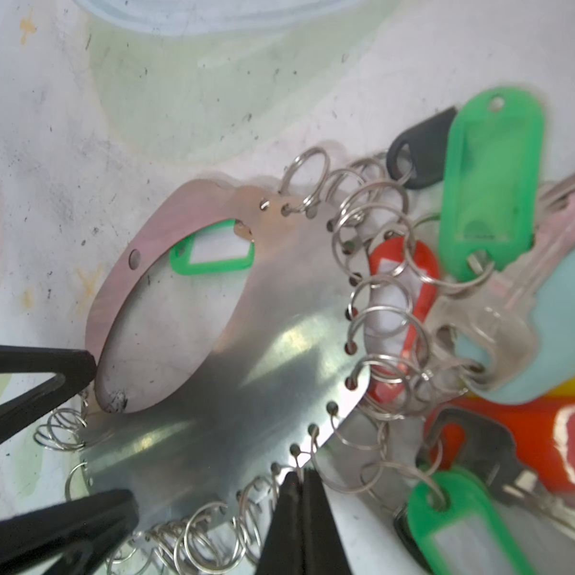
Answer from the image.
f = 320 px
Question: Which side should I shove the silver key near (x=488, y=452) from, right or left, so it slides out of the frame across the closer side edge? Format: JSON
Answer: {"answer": "left"}

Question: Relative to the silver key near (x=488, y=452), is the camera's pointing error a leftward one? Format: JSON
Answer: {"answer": "yes"}

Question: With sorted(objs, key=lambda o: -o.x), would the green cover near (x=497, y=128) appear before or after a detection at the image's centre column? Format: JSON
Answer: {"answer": "before"}

